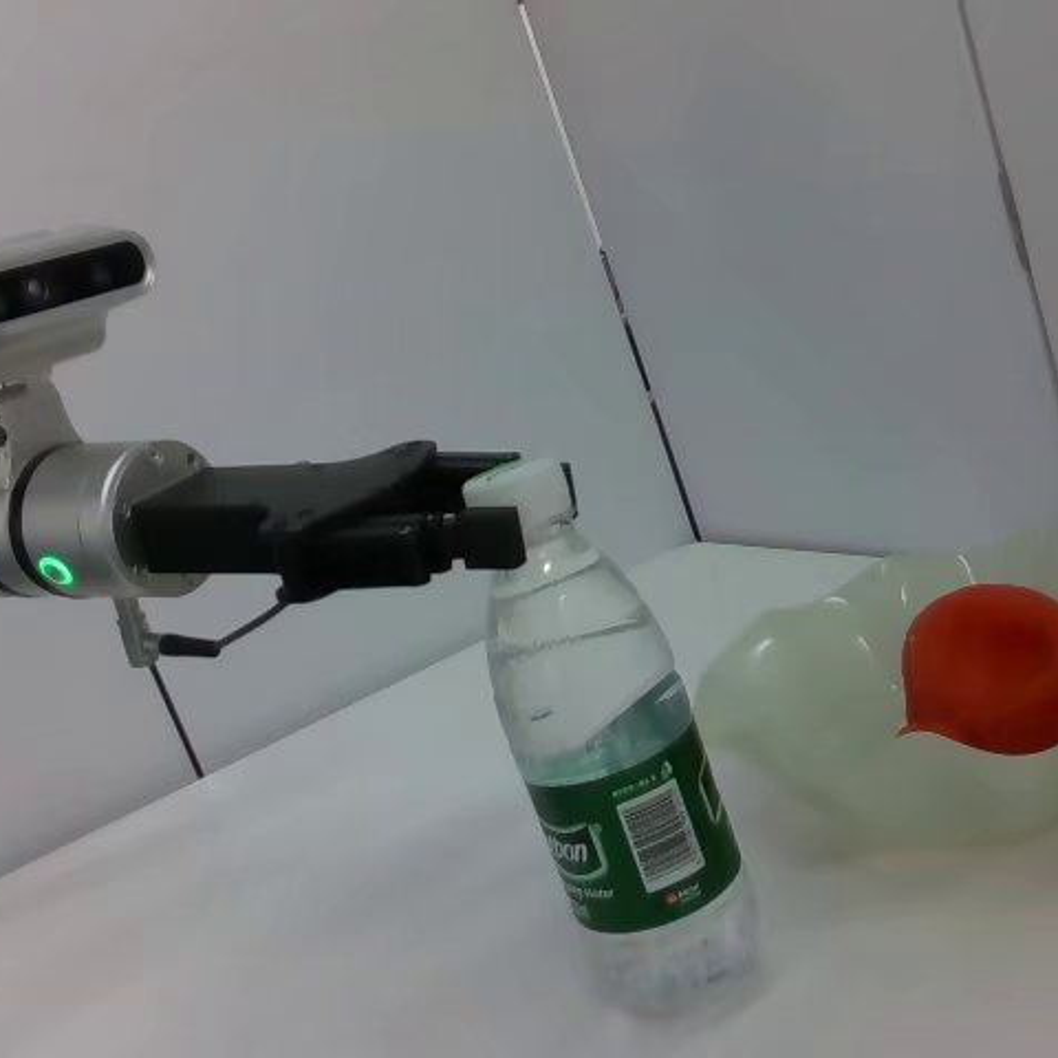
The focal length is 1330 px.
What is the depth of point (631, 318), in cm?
98.2
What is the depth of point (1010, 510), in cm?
72.6
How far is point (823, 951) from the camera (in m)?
0.452
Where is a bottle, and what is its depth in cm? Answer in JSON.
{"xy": [589, 693], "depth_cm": 41.4}
